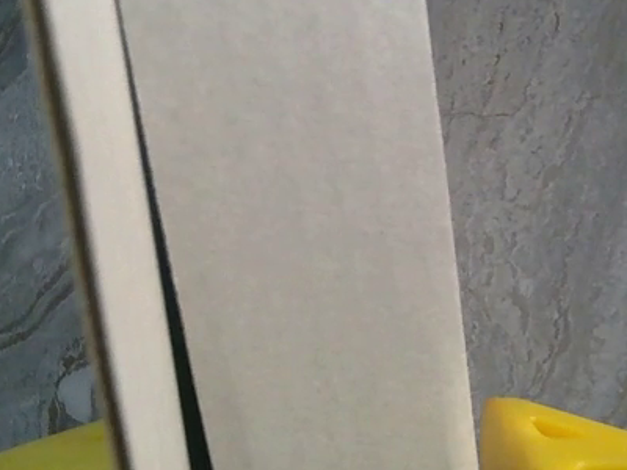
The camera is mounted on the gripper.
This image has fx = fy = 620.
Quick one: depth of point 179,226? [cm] 6.2 centimeters
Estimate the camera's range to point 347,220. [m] 0.065 meters
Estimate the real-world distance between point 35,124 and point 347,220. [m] 0.233 meters
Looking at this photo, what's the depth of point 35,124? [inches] 10.2 inches
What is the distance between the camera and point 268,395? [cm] 6.8 centimeters
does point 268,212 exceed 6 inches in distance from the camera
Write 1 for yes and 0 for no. 0
